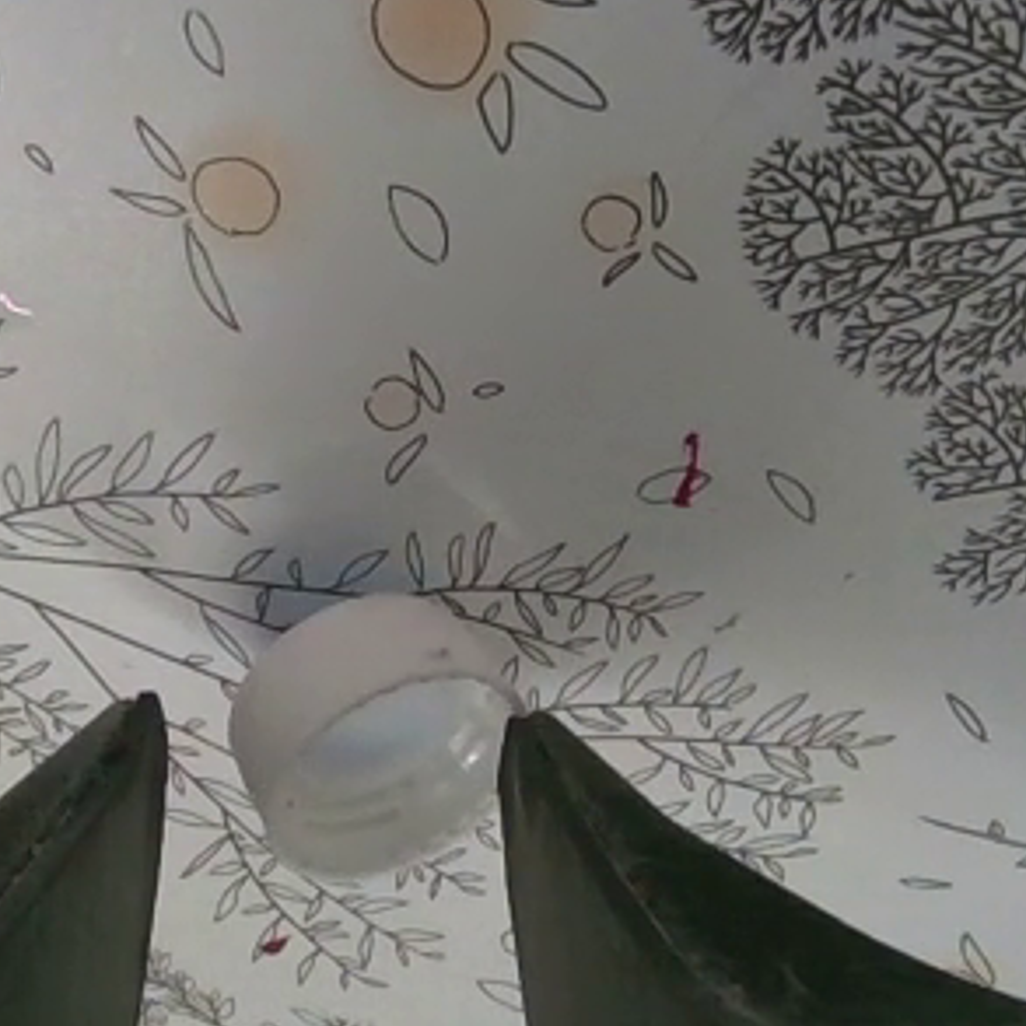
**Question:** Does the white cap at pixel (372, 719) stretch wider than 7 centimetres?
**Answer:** no

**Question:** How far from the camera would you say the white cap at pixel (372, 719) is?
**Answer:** approx. 5.6 inches

